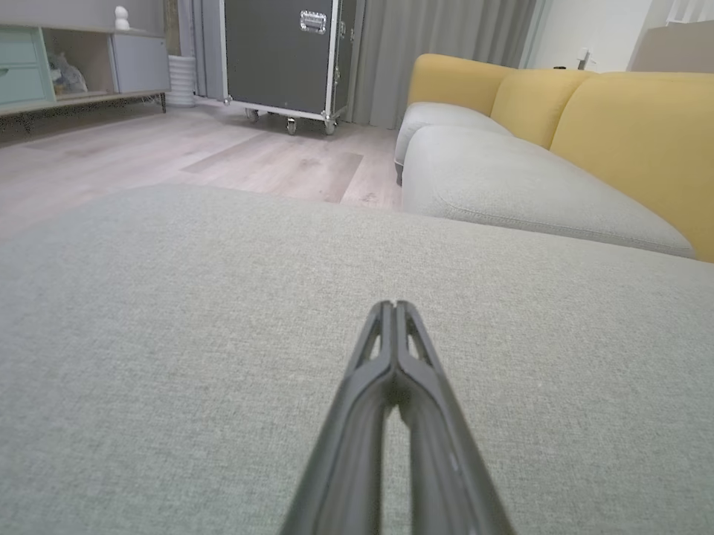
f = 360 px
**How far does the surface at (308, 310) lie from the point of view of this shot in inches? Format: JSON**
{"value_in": 10.0}

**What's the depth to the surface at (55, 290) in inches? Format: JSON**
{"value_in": 10.2}

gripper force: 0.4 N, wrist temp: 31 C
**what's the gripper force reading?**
The gripper force reads 0.4 N.

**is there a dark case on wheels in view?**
Yes, a dark case on casters stands in front of the curtains.

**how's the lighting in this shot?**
It's bright and fairly even, with no harsh shadows on the fabric.

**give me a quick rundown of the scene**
The gripper is over a plain grey fabric surface in what looks like a living room. A sofa with a yellow back and light grey seats is on the right, with a wheeled dark case and grey curtains at the back. A low cabinet sits on the pale wood-look floor at the left.

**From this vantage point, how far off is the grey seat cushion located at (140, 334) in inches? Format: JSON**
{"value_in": 8.9}

